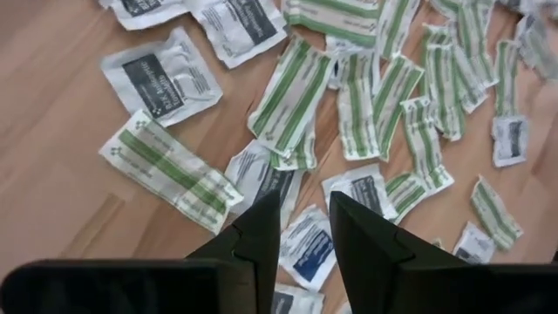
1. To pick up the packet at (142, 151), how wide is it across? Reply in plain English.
The packet at (142, 151) is approximately 3.3 centimeters in width.
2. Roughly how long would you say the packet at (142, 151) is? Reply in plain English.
The true length of the packet at (142, 151), not its pixel size, is 8.2 centimeters.
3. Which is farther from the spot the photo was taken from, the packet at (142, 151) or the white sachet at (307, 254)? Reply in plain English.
Out of the packet at (142, 151) and the white sachet at (307, 254), the one further from the camera is the white sachet.
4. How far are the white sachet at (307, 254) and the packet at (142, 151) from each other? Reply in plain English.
The packet at (142, 151) lies at a distance from the white sachet at (307, 254) of about 13.3 centimeters.
